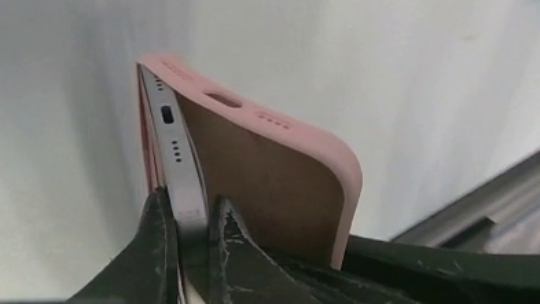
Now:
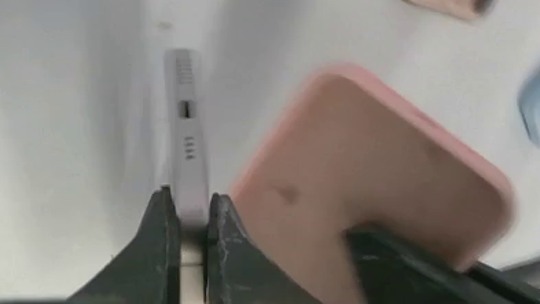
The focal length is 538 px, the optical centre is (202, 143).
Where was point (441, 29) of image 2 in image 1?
out of view
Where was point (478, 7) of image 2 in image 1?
out of view
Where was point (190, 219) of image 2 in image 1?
on the gripper
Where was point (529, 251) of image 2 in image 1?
out of view
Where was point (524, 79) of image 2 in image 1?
out of view
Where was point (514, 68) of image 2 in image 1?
out of view
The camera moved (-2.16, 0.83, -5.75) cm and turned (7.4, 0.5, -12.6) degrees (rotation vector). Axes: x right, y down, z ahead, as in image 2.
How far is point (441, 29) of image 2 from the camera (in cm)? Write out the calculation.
Same point in image 1: out of view, so can't triangulate
Depth ≈ 31.5 cm
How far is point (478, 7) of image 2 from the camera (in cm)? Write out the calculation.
Same point in image 1: out of view, so can't triangulate
Depth ≈ 30.1 cm
